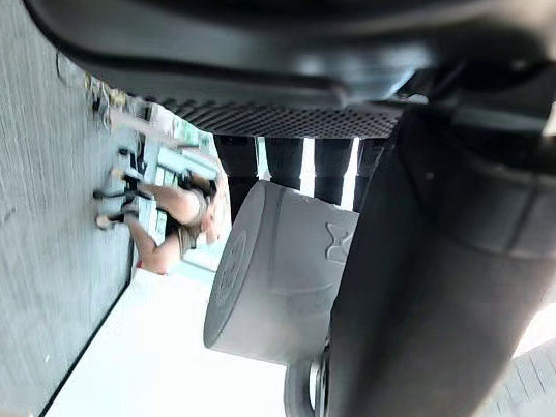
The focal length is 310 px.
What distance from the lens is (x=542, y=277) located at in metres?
0.045

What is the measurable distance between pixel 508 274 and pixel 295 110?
0.056 m

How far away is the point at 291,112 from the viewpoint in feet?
0.262

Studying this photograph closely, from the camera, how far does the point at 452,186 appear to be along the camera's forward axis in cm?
4.4

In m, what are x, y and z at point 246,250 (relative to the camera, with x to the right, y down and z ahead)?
(-0.011, 0.015, 0.108)

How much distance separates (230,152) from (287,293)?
0.062 m

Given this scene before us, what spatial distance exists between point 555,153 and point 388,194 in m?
0.025

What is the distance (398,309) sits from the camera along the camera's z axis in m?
0.051

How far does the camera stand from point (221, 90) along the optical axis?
0.188ft

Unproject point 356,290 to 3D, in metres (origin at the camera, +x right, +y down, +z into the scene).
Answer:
(0.016, 0.016, 0.060)

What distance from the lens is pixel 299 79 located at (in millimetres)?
51

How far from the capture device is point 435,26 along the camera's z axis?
4.1 cm

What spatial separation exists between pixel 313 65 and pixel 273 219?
65mm

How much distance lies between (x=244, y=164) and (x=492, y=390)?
10.9 cm

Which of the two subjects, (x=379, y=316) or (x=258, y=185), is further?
(x=258, y=185)

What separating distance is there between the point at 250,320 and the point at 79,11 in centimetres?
8.3

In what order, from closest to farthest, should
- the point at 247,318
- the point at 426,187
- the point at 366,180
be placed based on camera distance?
the point at 426,187 < the point at 247,318 < the point at 366,180

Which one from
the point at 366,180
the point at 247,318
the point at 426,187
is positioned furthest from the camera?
the point at 366,180

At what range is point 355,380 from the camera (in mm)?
59

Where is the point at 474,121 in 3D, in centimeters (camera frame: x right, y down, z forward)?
(3.0, -1.3, 4.6)

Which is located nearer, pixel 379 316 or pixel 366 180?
pixel 379 316

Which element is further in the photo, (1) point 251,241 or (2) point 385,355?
(1) point 251,241

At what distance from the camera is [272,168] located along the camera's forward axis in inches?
5.42
